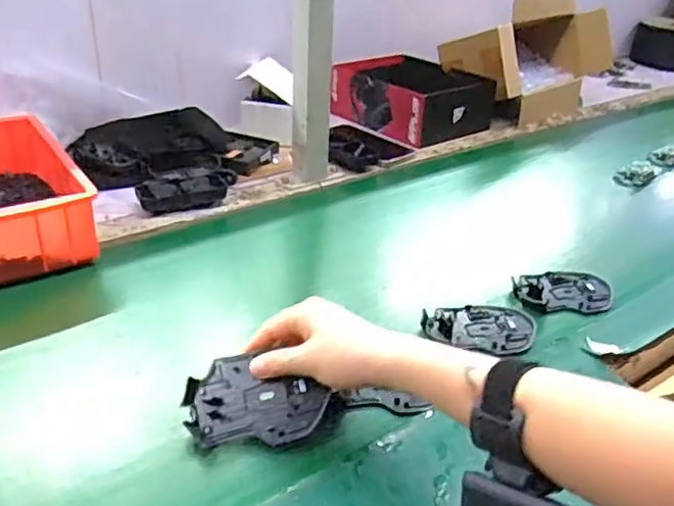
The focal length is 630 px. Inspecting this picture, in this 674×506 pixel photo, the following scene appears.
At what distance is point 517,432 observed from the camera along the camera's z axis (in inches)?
14.29

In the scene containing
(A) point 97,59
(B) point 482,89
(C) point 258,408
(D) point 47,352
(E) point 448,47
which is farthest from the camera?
(E) point 448,47

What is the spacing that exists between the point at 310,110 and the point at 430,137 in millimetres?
341

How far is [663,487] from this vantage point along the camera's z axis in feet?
1.02

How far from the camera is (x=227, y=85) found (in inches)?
41.75

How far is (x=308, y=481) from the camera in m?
0.47

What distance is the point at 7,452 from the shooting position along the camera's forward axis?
1.573 feet

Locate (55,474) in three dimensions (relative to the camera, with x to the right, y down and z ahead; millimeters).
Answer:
(-207, 164, 466)

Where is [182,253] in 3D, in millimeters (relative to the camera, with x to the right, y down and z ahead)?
(-179, 1, 733)

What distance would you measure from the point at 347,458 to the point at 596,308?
35.3 cm

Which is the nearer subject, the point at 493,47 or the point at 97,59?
the point at 97,59

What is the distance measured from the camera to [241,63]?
1.06 m

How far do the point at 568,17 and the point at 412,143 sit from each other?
0.48m

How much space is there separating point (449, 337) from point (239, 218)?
32.4cm

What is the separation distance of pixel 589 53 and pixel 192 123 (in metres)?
0.81

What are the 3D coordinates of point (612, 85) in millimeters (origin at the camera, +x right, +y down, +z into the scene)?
(656, -400, 1506)

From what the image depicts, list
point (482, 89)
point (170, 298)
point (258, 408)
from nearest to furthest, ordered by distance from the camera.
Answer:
1. point (258, 408)
2. point (170, 298)
3. point (482, 89)

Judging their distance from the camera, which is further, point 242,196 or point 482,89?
point 482,89

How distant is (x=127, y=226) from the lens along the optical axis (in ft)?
2.51

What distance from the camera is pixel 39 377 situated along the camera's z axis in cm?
54.9

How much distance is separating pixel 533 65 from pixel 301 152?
68.2 cm

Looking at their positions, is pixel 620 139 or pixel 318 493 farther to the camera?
pixel 620 139

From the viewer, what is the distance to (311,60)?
31.82 inches
